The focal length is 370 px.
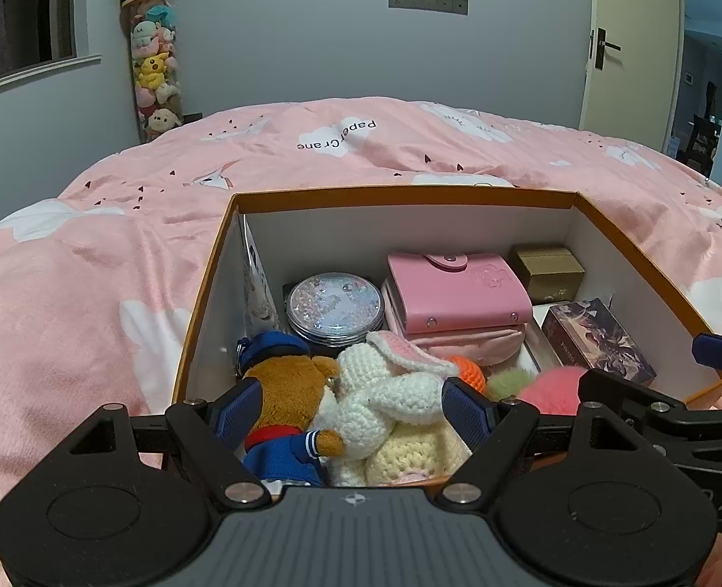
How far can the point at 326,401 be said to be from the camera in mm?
192

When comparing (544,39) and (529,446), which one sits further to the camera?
(544,39)

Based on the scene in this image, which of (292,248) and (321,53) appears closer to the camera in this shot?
(292,248)

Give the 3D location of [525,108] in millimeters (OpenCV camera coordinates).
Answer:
(839, -949, 1602)

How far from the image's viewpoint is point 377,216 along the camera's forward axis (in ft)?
0.924

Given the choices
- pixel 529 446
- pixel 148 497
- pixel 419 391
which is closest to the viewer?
pixel 148 497

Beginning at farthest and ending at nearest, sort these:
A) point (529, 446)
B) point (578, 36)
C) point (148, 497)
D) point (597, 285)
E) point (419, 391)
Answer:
1. point (578, 36)
2. point (597, 285)
3. point (419, 391)
4. point (529, 446)
5. point (148, 497)

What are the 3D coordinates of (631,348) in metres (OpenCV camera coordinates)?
(0.206, 0.041, 0.226)

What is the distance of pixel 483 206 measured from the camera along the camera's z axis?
29.2 centimetres

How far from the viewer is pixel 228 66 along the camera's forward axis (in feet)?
5.256

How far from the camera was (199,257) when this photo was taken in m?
0.365

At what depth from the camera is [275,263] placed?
0.286 meters

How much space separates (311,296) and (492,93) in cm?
182.0

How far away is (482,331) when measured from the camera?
0.266m

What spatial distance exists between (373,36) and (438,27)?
0.332m

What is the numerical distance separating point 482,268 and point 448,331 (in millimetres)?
72

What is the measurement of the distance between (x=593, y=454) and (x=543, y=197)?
275 millimetres

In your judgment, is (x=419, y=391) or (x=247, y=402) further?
(x=419, y=391)

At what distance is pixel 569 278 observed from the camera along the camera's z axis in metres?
0.293

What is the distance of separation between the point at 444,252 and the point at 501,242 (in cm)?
5.5

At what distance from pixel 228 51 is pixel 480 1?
1.301 meters

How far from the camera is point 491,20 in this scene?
1380mm

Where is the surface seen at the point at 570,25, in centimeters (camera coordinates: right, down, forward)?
(104.3, -133.9, 126.4)
